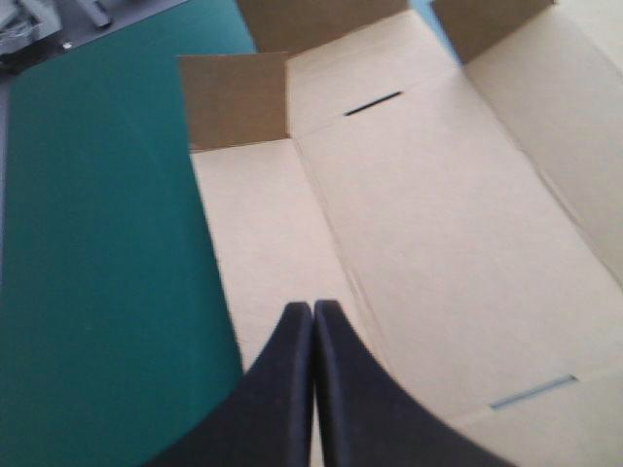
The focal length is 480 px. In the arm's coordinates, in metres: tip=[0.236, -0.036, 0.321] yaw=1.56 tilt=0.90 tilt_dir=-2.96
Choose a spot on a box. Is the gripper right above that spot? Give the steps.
Box: pixel (438, 224)
Spot straight below the gripper: (399, 427)
Error right in the picture ≈ 0.049 m
Error up in the picture ≈ 0.149 m
Picture right, in the arm's axes = (cos(yaw), sin(yaw)) = (cos(1.56), sin(1.56)) = (0.011, 1.000)
Picture up, in the arm's axes = (-sin(yaw), cos(yaw)) = (-1.000, 0.011)
Move = error right × picture right + error up × picture up = 0.049 × (0.011, 1.000) + 0.149 × (-1.000, 0.011) = (-0.148, 0.051) m
New position = tip + move = (0.236, -0.036) + (-0.148, 0.051) = (0.088, 0.015) m
Length of the move = √((-0.148)² + 0.051²) = 0.157 m
Lined up (within 0.02 m)? 0.157 ≥ 0.02, so no
